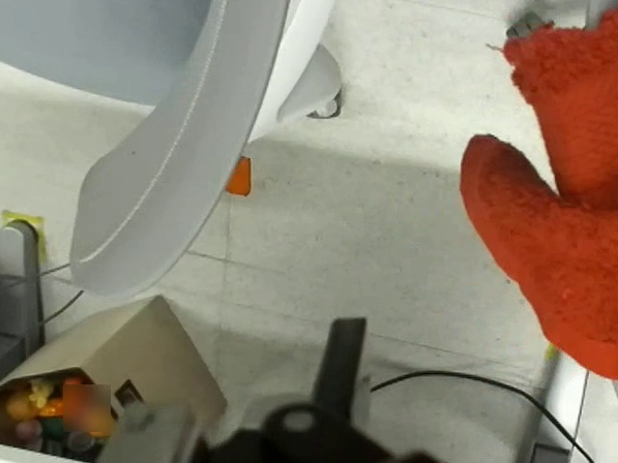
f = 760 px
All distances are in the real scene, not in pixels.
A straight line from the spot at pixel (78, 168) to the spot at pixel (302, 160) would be 0.43m long.
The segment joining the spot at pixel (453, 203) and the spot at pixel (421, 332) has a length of 0.27m.
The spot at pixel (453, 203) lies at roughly 1.30m from the camera.
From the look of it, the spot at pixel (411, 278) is 1.38m from the camera.
